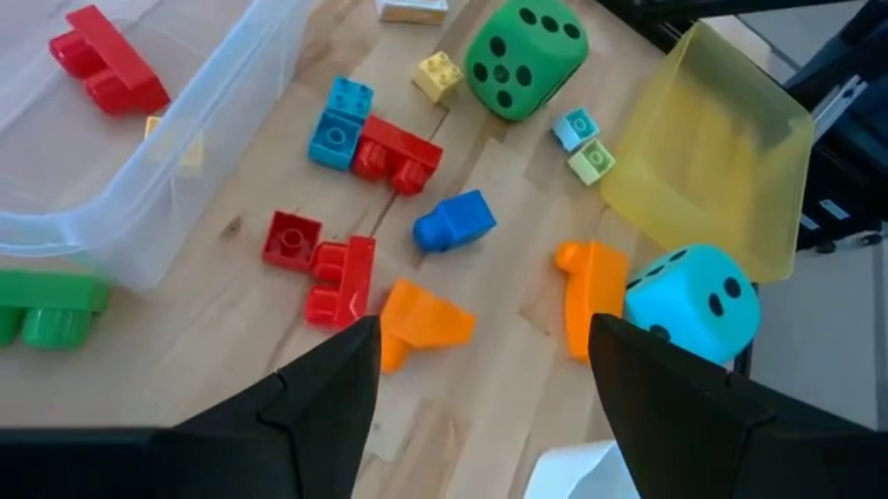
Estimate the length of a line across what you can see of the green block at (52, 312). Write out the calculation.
True size ~ 4.0 cm
Edge pixels: (51, 349), (55, 272)
Apparent size = sqrt((55 - 51)**2 + (349 - 272)**2) = 77 px
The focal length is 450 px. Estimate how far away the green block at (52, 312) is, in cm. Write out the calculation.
Depth = focal length * true size / apparent size = 450 * 4.0 / 77 = 23.4 cm
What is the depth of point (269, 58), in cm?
28.5
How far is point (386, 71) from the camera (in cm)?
39.8
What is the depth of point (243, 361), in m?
0.283
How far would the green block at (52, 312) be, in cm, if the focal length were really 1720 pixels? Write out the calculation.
Depth = focal length * true size / apparent size = 1720 * 4.0 / 77 = 89.4 cm
